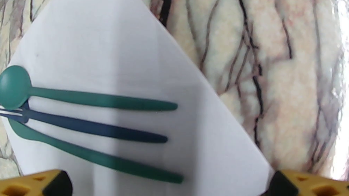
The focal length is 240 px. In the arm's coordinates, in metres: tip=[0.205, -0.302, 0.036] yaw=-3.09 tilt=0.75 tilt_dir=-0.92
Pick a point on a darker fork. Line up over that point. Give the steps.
Darker fork: pixel (83, 126)
Where the gripper would land: (183, 164)
Error right in the image ≈ -0.067 m
Error up in the image ≈ 0.016 m
Image right, in the arm's axes = (cos(yaw), sin(yaw)) = (cos(-3.09), sin(-3.09)) = (-0.999, -0.052)
Image up, in the arm's axes = (-sin(yaw), cos(yaw)) = (0.052, -0.999)
Move = error right × image right + error up × image up = -0.067 × (-0.999, -0.052) + 0.016 × (0.052, -0.999) = (0.068, -0.013) m
New position = tip + move = (0.205, -0.302) + (0.068, -0.013) = (0.273, -0.315) m
Distance to move = √(0.068² + (-0.013)²) = 0.069 m
Lined up already (within 0.02 m)? 0.069 ≥ 0.02, so no
